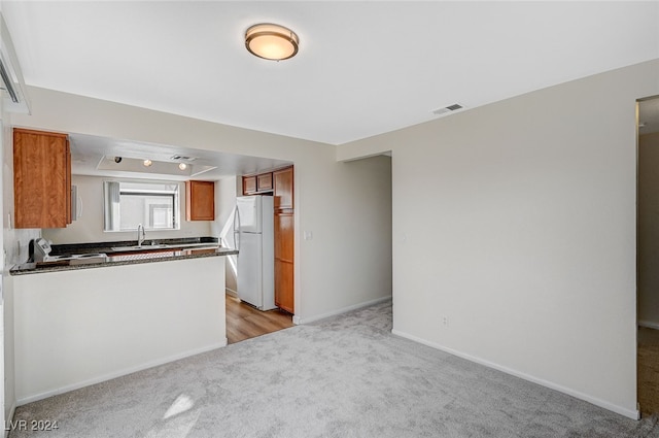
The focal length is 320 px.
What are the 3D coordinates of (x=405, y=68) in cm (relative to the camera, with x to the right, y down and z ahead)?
(52, -104, 221)

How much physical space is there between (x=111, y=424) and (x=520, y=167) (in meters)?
3.60

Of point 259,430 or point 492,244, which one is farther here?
point 492,244

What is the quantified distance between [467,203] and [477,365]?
150 cm

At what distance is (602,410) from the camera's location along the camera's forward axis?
223 centimetres

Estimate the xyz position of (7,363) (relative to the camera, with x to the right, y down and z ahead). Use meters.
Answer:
(-2.08, 0.93, 2.06)

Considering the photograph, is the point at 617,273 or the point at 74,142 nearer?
the point at 617,273

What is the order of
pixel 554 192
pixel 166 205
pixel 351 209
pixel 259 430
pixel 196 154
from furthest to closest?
pixel 166 205
pixel 351 209
pixel 196 154
pixel 554 192
pixel 259 430

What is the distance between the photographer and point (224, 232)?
5.87 metres

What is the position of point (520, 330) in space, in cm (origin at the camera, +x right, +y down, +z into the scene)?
(162, 94, 270)

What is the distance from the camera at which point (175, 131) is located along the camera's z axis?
311 cm

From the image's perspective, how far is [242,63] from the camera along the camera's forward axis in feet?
6.92

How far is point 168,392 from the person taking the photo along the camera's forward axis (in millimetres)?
2498

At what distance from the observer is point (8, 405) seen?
2086 mm

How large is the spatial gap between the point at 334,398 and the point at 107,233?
5.07 meters

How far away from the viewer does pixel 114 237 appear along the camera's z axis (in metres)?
5.57

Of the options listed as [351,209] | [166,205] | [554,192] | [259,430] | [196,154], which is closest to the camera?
[259,430]

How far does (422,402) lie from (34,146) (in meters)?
3.50

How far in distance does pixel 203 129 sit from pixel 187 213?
131 inches

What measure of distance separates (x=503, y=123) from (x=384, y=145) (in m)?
1.36

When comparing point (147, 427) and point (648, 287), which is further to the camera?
point (648, 287)

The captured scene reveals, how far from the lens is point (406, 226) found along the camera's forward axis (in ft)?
12.0

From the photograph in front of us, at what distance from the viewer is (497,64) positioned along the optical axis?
7.09 ft
